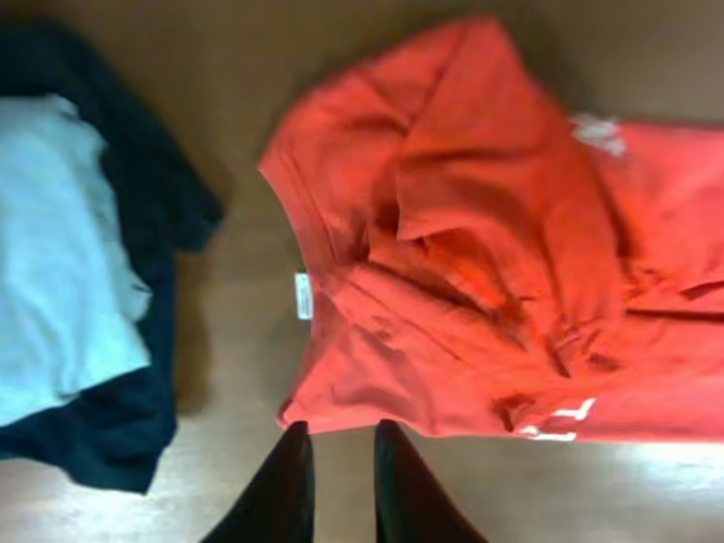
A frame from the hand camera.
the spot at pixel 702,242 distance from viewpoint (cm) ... 32.9
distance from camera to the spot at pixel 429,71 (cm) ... 30.0
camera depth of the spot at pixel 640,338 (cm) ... 34.1
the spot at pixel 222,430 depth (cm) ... 37.7
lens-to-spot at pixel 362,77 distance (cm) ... 30.9
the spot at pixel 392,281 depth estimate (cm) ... 32.2
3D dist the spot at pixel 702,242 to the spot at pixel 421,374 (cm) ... 20.7
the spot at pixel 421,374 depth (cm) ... 34.8
